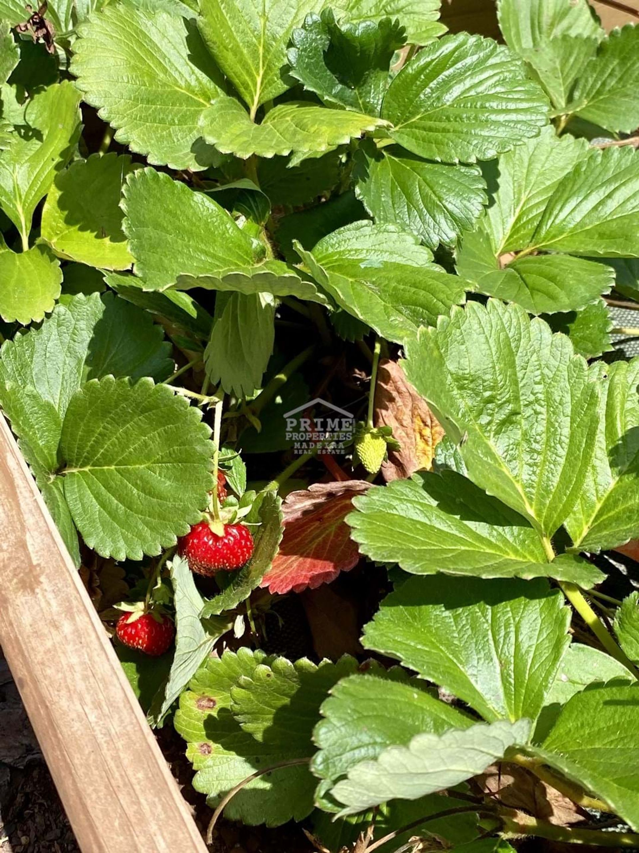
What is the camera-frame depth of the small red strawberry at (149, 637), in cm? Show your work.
Edge pixels: (115, 634), (174, 634)
Actual span across the view: about 2.2 cm
Span in the image = 174 - 115 = 59 px
Focal length: about 890 px
Depth = focal length * actual span / span in the image = 890 * 2.2 / 59 = 33.2 cm
